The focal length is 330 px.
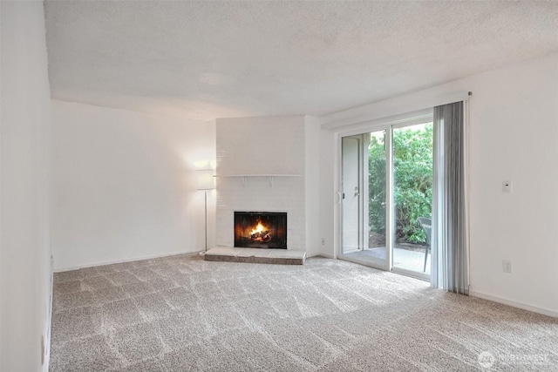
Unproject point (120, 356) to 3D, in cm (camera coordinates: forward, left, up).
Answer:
(221, 107, -116)

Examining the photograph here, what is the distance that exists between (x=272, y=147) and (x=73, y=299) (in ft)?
10.9

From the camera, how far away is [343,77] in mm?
3471

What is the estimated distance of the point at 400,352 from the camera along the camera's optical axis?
225 cm

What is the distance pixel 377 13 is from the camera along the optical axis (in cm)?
215

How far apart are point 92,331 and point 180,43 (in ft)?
7.85

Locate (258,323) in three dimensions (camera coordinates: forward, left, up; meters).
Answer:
(2.73, 0.17, -1.15)

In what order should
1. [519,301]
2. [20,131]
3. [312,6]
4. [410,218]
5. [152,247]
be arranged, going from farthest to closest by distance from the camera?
1. [152,247]
2. [410,218]
3. [519,301]
4. [312,6]
5. [20,131]

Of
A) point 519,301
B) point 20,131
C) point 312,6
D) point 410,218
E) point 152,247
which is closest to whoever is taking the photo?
point 20,131

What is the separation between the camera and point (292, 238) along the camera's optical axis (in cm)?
527

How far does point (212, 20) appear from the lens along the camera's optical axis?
2242 mm

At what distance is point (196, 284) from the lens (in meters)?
3.78

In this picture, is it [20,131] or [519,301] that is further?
[519,301]

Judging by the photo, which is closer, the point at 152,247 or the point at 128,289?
the point at 128,289

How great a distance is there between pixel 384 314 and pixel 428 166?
6.56ft

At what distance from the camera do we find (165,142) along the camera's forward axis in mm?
5266

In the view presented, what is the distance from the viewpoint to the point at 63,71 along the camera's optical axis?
3.27 m

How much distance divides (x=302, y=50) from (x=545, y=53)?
2.14m

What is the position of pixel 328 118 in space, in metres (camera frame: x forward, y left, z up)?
(5.25, -0.79, 1.08)

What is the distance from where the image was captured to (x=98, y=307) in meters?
3.06

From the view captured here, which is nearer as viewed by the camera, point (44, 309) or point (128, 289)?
point (44, 309)

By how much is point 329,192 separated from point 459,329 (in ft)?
9.65

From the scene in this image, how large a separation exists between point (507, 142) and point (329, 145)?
254 centimetres
